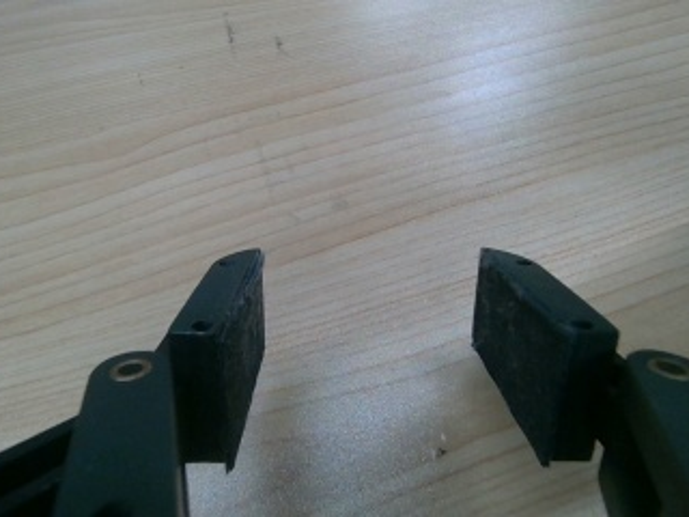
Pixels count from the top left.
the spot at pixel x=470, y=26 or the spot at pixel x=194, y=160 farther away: the spot at pixel x=470, y=26
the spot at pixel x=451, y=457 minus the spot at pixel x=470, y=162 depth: -5.4cm
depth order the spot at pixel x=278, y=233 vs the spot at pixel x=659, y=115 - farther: the spot at pixel x=659, y=115
